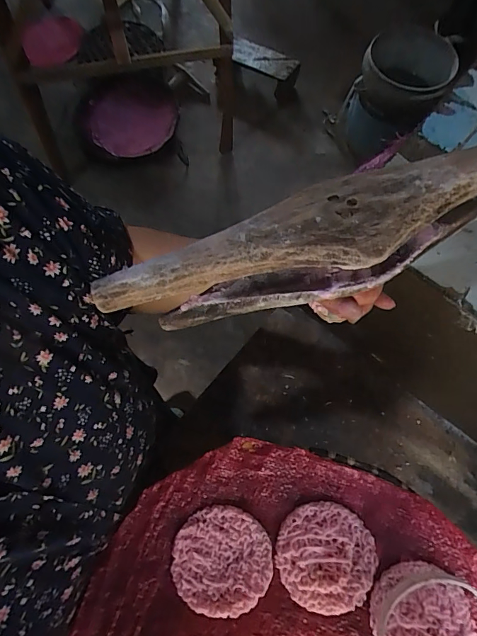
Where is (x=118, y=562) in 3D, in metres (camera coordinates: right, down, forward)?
(-0.096, 0.195, 0.316)

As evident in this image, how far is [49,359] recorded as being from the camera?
0.24m

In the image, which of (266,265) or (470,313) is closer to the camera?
(266,265)

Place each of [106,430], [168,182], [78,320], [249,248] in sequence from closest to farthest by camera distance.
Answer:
[249,248] → [78,320] → [106,430] → [168,182]

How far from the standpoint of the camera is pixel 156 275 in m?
0.24

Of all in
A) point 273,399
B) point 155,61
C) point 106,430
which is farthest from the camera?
point 155,61

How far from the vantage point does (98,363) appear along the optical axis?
286 millimetres

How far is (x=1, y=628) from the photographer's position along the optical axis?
23.9 centimetres

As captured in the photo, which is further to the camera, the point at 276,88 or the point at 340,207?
the point at 276,88

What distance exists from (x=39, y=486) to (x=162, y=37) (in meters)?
2.10

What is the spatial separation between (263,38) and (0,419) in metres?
2.33

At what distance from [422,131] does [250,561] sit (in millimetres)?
469

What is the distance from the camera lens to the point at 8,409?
232 millimetres

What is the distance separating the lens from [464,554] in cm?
32.3

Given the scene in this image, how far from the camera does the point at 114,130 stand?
161.0 cm

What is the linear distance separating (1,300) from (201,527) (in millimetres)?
234

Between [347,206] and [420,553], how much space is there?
28.9 cm

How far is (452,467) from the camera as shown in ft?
1.81

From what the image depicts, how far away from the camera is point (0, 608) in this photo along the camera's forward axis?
0.783 ft

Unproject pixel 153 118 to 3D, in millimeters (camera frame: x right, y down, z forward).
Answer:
(-343, -807, 1611)

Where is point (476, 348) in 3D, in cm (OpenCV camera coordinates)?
(23.7, 3.0, 39.6)

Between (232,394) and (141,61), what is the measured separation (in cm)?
106.8

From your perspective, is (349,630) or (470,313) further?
(470,313)
